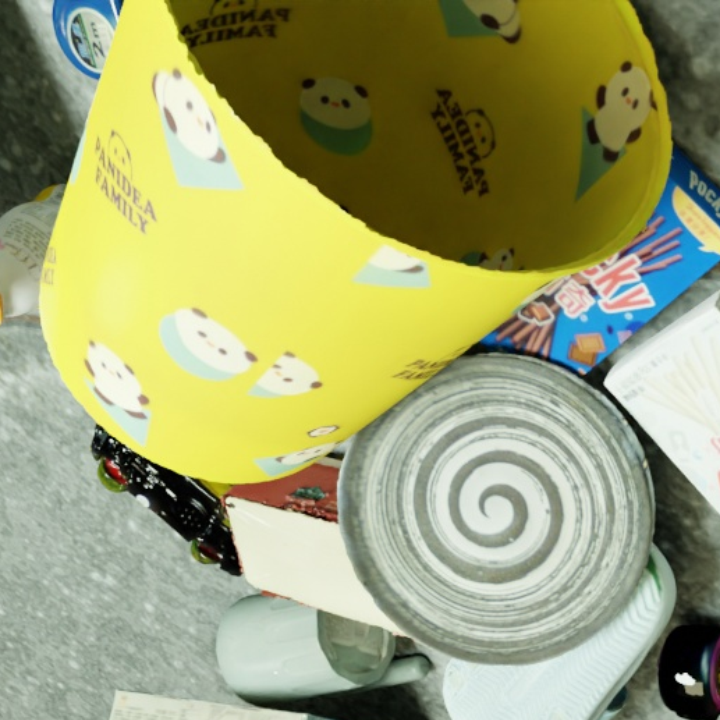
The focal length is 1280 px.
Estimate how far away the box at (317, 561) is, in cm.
81.5
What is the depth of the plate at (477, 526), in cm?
71.5
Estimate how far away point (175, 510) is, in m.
0.878
